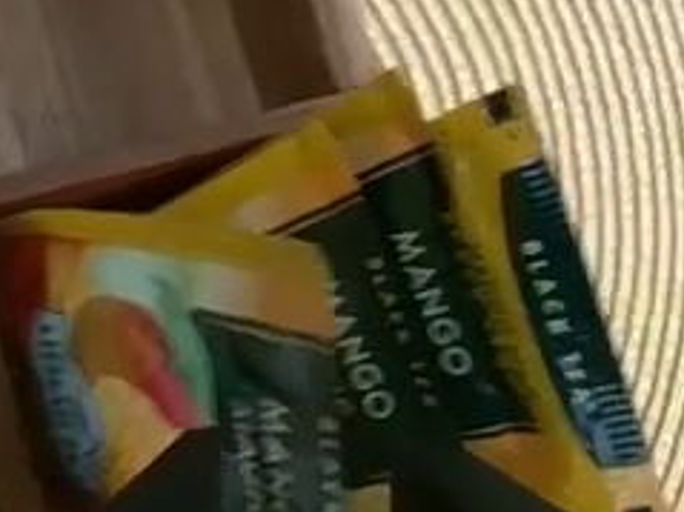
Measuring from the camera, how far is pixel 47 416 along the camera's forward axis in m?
0.133

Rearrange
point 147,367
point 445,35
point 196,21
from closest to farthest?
point 147,367, point 196,21, point 445,35

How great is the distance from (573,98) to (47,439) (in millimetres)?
152

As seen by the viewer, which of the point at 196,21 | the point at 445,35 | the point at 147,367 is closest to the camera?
the point at 147,367

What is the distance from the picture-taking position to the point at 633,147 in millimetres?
235

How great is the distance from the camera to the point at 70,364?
0.433 feet

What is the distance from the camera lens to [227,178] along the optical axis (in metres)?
0.138

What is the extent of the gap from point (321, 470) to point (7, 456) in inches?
1.86

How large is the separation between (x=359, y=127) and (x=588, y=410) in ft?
0.164

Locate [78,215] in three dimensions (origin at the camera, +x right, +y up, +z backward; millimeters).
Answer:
(-39, 6, -136)

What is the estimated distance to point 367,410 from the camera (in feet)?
0.425

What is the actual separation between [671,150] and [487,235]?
126 mm

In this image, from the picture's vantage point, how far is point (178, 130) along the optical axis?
186 millimetres

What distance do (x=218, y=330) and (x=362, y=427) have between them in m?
0.024

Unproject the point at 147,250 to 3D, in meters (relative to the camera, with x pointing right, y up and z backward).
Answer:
(-0.028, 0.001, -0.132)

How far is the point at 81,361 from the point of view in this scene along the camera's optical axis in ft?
0.431

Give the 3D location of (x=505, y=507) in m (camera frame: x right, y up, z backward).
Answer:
(0.014, -0.023, -0.085)

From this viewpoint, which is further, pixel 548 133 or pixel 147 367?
pixel 548 133

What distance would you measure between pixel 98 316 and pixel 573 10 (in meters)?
0.151

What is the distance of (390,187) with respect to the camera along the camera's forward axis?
0.133 m

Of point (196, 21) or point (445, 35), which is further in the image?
point (445, 35)

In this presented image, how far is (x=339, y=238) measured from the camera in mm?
133

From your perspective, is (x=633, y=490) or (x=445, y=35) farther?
(x=445, y=35)
